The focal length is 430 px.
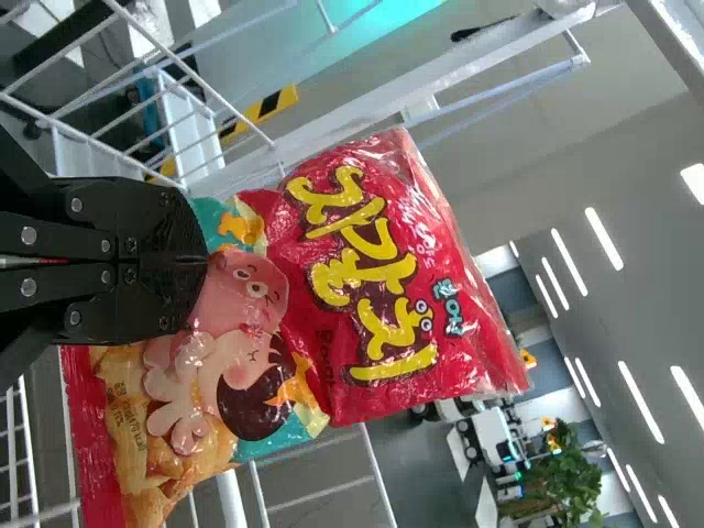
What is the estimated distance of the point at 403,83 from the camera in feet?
0.942

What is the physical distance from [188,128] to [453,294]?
1410 millimetres

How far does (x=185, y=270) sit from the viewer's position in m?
0.182

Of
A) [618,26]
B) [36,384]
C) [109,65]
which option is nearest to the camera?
[36,384]

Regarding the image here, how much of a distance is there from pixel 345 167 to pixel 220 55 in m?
1.866

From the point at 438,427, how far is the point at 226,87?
191.24 inches

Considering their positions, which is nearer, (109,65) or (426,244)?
(426,244)

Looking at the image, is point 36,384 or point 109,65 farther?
point 109,65

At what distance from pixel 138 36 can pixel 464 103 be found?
2031 millimetres

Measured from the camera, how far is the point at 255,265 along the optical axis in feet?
0.672

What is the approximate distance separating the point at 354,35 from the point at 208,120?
24.65 inches

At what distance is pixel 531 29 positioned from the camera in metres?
0.269

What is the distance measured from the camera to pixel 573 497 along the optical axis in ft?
22.048

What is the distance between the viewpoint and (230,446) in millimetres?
192

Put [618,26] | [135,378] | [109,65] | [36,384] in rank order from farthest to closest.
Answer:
[109,65]
[618,26]
[36,384]
[135,378]

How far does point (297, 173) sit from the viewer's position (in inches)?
8.96

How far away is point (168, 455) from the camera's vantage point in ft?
0.584

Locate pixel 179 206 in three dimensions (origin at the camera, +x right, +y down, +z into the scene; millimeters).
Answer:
(-71, -22, 178)

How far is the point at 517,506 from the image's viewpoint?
21.976 ft

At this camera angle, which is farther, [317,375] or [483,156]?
[483,156]

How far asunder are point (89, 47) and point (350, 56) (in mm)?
1213

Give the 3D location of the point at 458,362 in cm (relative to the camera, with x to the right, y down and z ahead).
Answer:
(5.3, 5.1, 21.4)

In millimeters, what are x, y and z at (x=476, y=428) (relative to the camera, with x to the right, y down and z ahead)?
(1771, 2383, 6069)
